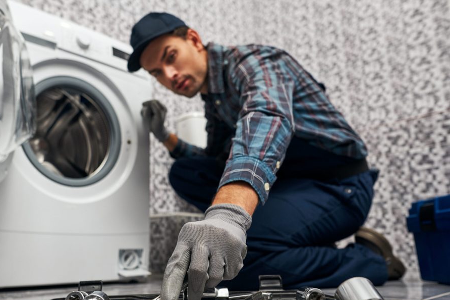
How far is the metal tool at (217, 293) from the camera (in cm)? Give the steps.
Opposite edges: (202, 293), (229, 293)
Real span across the view: about 5.0 cm
Apparent span = 229 - 202 = 27 px
Focal length: about 380 px
Distance from the camera = focal length * real span / apparent span = 380 * 5.0 / 27 = 70.4 cm
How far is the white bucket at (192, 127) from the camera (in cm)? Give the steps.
Opposite edges: (198, 111), (198, 147)
Real span across the view: about 18.9 cm
Apparent span = 147 - 111 = 36 px
Distance from the camera = focal length * real span / apparent span = 380 * 18.9 / 36 = 199.5 cm
